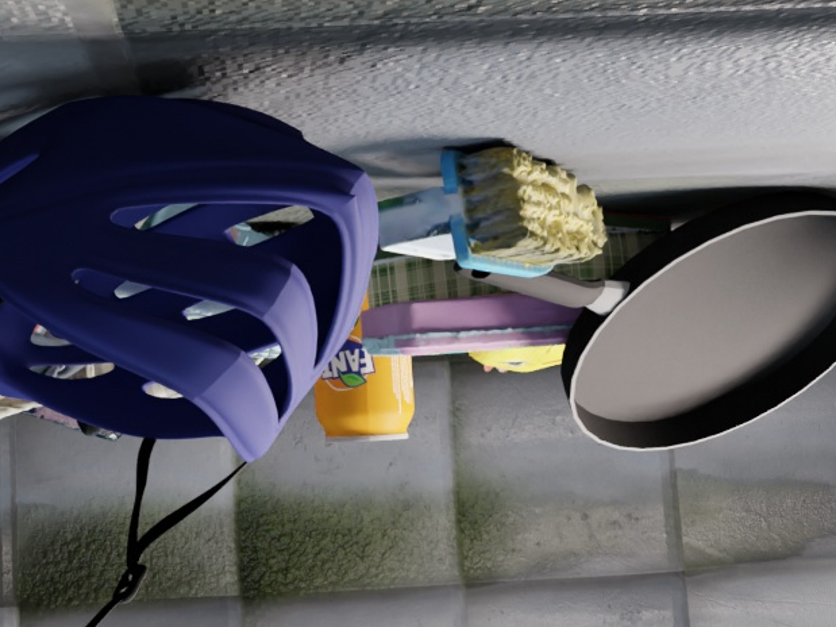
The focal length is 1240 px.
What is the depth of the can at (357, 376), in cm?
100.1
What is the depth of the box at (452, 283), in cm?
87.6
